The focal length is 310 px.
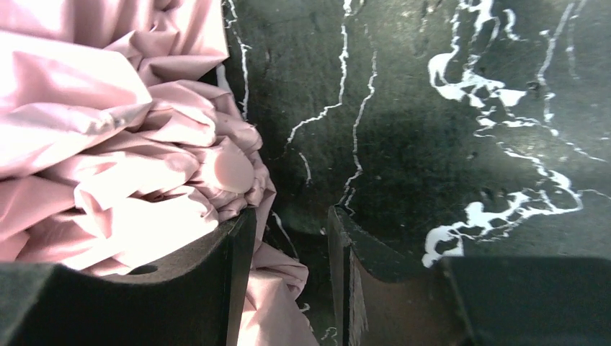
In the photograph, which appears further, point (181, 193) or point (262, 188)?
point (262, 188)

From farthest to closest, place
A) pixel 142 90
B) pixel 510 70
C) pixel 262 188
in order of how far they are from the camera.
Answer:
pixel 262 188, pixel 142 90, pixel 510 70

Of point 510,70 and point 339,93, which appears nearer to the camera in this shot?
point 510,70

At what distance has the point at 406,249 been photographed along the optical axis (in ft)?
0.465

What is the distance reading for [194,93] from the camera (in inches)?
5.11

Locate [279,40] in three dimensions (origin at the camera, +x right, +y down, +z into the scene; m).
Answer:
(-0.011, -0.057, 0.131)

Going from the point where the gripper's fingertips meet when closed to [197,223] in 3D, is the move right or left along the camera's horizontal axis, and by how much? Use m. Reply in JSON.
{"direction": "left", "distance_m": 0.035}

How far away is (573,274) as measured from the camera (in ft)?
0.109

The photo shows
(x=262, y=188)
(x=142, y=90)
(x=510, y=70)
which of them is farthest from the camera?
(x=262, y=188)

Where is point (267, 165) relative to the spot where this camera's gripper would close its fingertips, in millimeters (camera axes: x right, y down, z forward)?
(-12, -23, 11)

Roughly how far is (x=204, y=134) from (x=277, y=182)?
0.048 meters

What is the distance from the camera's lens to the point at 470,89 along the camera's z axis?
0.348 ft

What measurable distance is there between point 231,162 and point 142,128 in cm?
3.9

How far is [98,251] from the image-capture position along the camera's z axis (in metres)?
0.127

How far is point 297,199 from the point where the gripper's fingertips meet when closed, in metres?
0.013

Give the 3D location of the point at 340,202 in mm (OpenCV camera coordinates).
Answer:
(16, 13, 149)

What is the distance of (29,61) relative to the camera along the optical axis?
0.368 ft

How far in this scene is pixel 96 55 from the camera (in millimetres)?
117

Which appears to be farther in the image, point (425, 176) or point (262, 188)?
point (262, 188)

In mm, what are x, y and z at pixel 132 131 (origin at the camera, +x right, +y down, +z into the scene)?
(-71, -18, 127)

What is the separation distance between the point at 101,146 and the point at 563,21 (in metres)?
0.159

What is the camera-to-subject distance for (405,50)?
0.362 ft

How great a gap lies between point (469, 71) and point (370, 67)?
0.034m

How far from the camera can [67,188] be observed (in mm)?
118

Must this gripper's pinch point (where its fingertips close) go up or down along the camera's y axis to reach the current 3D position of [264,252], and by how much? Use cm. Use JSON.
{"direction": "down", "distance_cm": 2.2}

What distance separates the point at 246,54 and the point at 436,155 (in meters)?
0.093

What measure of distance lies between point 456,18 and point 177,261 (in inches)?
4.40
